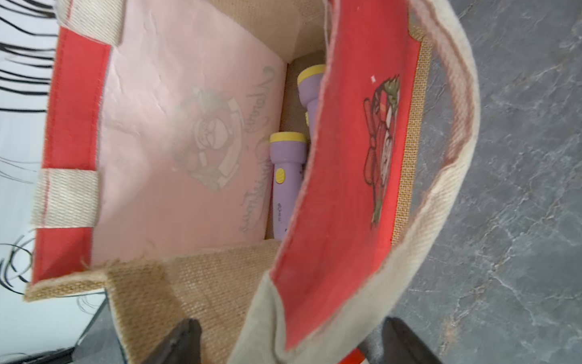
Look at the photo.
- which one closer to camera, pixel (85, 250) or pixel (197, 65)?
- Pixel (85, 250).
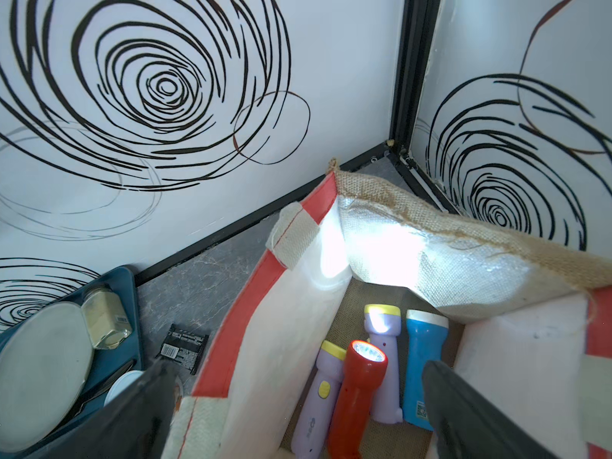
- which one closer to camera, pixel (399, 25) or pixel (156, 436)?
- Pixel (156, 436).
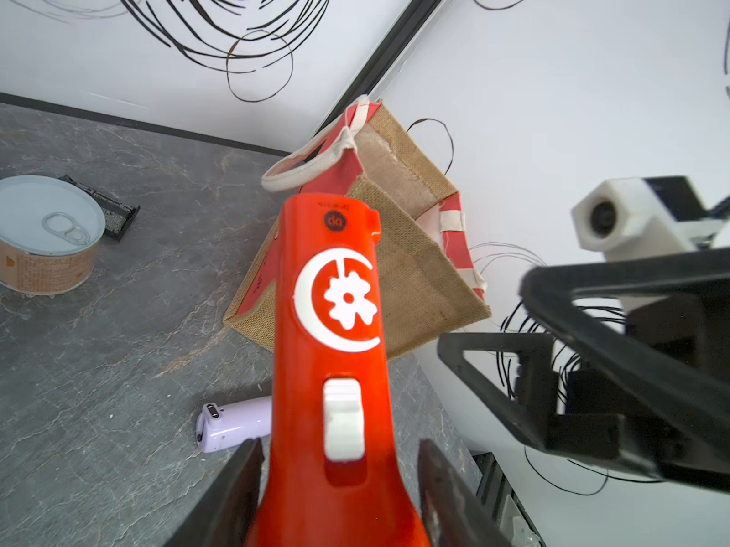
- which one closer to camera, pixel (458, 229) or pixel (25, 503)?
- Pixel (25, 503).
